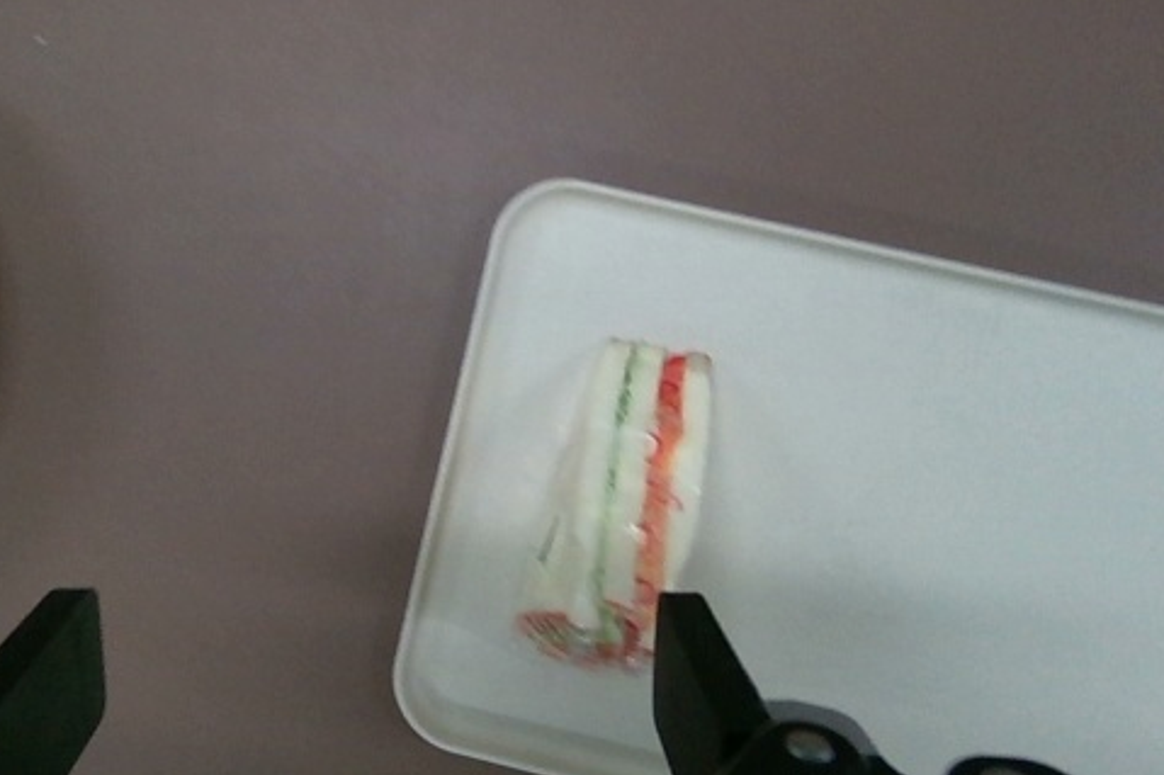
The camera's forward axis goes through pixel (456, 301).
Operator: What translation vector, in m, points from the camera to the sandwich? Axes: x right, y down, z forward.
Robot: 0.074, 0.086, 0.402
